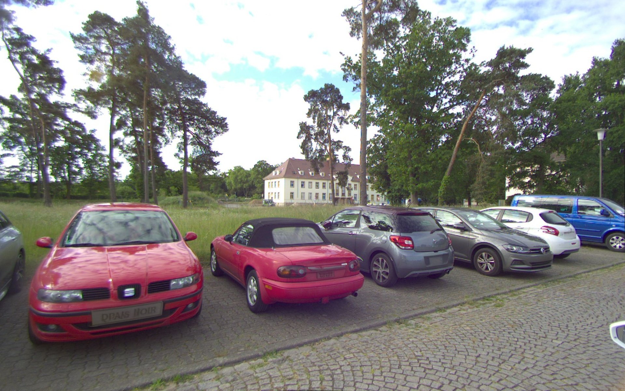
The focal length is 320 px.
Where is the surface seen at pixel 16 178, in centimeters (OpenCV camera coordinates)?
(-7272, -454, 7818)

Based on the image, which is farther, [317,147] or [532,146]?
[317,147]

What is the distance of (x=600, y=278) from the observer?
682cm

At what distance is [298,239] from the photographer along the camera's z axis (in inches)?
210

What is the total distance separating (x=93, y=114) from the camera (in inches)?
1343

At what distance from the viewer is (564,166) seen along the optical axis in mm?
45120

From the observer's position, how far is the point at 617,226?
37.7ft

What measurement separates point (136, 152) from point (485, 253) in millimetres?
49349

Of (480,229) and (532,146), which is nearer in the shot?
(480,229)

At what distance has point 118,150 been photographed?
4774cm

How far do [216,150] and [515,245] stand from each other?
150 feet

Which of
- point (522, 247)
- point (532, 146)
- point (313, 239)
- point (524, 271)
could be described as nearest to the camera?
point (313, 239)

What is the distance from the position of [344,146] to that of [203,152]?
76.8 feet

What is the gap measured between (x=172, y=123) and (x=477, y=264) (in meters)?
42.2

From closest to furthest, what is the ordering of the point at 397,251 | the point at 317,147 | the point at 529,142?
the point at 397,251 → the point at 529,142 → the point at 317,147

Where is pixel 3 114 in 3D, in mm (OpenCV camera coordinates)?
(-69676, -17840, 71747)

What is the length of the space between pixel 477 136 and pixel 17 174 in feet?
330

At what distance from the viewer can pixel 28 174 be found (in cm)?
7947

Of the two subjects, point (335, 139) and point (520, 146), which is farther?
point (335, 139)

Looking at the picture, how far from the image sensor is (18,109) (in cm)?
7330

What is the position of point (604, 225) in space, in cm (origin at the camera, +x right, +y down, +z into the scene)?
(1063, 97, 1178)

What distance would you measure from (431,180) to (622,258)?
34.9 meters

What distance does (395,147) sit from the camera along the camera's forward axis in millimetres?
46924
